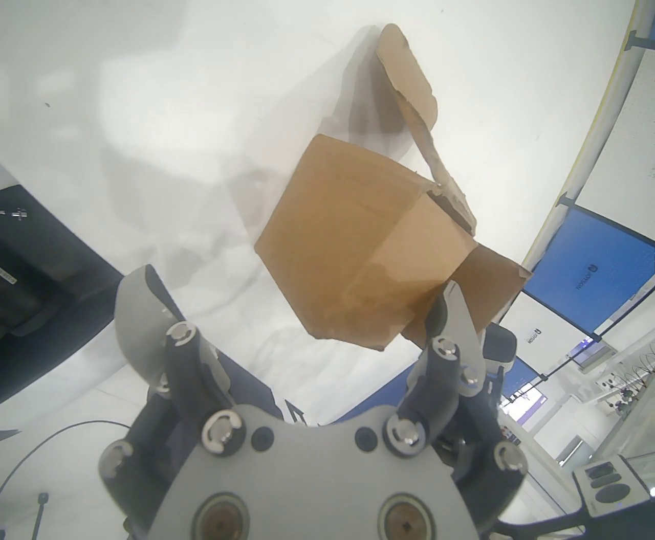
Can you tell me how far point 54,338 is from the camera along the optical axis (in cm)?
43.5

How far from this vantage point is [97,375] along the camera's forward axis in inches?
20.70

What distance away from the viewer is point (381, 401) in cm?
58.8

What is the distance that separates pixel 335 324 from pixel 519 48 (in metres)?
0.269

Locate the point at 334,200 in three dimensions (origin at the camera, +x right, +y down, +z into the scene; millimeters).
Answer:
(8, -35, 121)

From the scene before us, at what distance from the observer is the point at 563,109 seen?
0.888 ft

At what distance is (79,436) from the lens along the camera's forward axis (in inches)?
40.48

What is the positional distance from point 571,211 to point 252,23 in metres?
3.545

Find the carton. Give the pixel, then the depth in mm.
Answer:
(348,240), 112 mm

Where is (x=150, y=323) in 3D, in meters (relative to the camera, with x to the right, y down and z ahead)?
(-0.061, 0.020, 0.087)

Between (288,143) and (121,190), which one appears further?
(288,143)

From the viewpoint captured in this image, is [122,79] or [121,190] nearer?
[122,79]

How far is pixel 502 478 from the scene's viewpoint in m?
0.060

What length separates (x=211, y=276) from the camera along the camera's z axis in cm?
16.3

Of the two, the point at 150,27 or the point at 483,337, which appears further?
the point at 483,337

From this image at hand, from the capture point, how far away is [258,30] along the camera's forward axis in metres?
0.101

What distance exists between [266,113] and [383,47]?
0.221ft

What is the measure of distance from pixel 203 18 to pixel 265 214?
9.4cm
